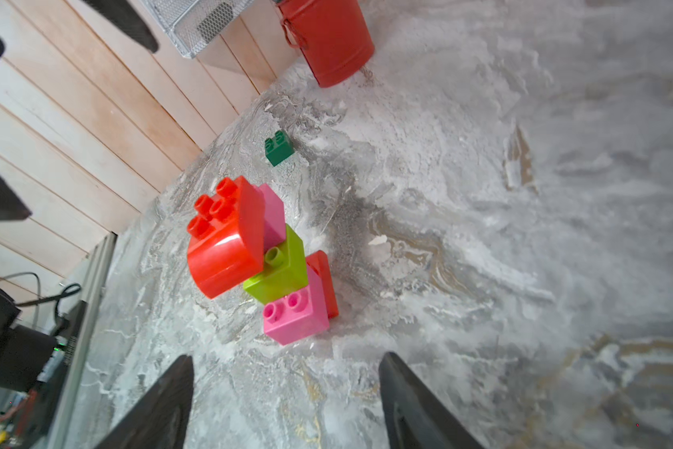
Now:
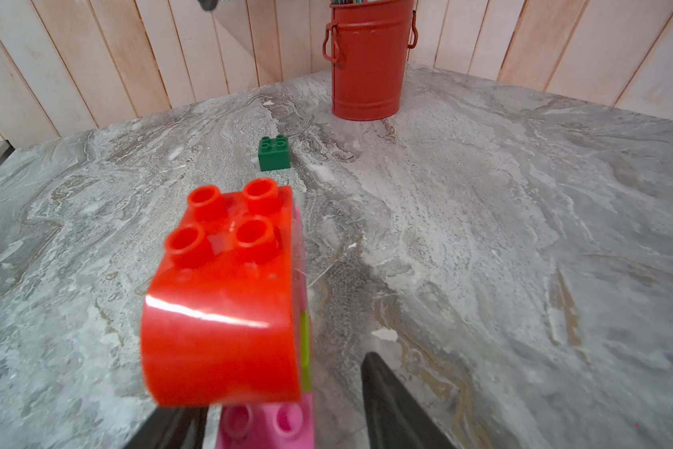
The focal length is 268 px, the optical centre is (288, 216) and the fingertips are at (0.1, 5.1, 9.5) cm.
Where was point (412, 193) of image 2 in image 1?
[391, 123]
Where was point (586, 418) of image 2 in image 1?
[531, 232]
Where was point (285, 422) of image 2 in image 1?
[291, 302]
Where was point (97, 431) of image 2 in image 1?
[218, 365]
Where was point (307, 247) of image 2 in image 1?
[316, 205]
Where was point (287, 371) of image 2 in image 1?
[248, 259]
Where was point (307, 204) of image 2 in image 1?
[311, 174]
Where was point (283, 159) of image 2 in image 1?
[286, 149]
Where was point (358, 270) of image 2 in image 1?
[354, 205]
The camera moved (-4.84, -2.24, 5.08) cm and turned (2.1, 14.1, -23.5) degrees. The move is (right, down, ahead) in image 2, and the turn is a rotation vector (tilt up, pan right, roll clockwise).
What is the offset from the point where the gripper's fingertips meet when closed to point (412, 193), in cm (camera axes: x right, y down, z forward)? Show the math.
Match in image 1: (391, 123)
Lens distortion: small
Without the rotation = (391, 123) rotated by (-2.1, -14.1, 23.5) degrees = (345, 172)
Parallax in x = 345 - 412 = -67 px
Pixels from centre = 345 - 288 = 57 px
Depth = (focal length × move right - pixels from centre × move ahead) / parallax = (268 × (-4.84) - 57 × 5.08) / (-67) = (-1297.12 - 289.56) / (-67) = -1586.68 / (-67) = 23.7 cm
Right of the camera = (x - centre x) × depth / focal length = (412 - 288) × 23.7 / 268 = 11.0 cm
Down from the camera = (y - centre y) × depth / focal length = (193 - 216) × 23.7 / 268 = -2.0 cm
Offset = (right, down, depth) - fingertips = (11.0, -2.0, 23.7) - (0.1, 5.1, 9.5) = (10.9, -7.1, 14.2) cm
Would closing now pinch that exact spot? no
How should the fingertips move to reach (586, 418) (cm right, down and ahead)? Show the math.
Match in image 1: (531, 232)
Lens distortion: small
Without the rotation = (531, 232) rotated by (-2.1, -14.1, 23.5) degrees = (411, 308)
Parallax in x = 411 - 586 = -175 px
Pixels from centre = 411 - 288 = 123 px
Depth = (focal length × move right - pixels from centre × move ahead) / parallax = (268 × (-4.84) - 123 × 5.08) / (-175) = (-1297.12 - 624.84) / (-175) = -1921.96 / (-175) = 11.0 cm
Right of the camera ≈ 12.3 cm
Down from the camera ≈ 7.7 cm
Offset = (right, down, depth) - fingertips = (12.3, 7.7, 11.0) - (0.1, 5.1, 9.5) = (12.2, 2.6, 1.5) cm
Would closing now pinch that exact spot? no
